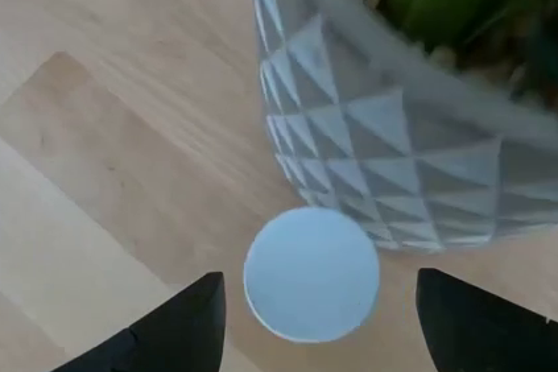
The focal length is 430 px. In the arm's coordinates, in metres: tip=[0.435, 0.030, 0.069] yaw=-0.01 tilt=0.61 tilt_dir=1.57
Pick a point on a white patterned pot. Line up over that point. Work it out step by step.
White patterned pot: at (453, 166)
Where the gripper would land: (317, 284)
Gap right in the image ≈ 0.025 m
Gap up in the image ≈ 0.021 m
Image right, in the arm's axes = (cos(yaw), sin(yaw)) = (cos(-0.01), sin(-0.01)) = (1.000, -0.010)
Image up, in the arm's axes = (-sin(yaw), cos(yaw)) = (0.010, 1.000)
Move = gap right * image right + gap up * image up = 0.025 * (1.000, -0.010) + 0.021 * (0.010, 1.000) = (0.025, 0.021) m
Target = tip + move = (0.435, 0.030) + (0.025, 0.021) = (0.460, 0.051) m
Length of the move = sqrt(0.025^2 + 0.021^2) = 0.033 m
Lined up before moving (within 0.02 m)? 0.033 >= 0.02, so no
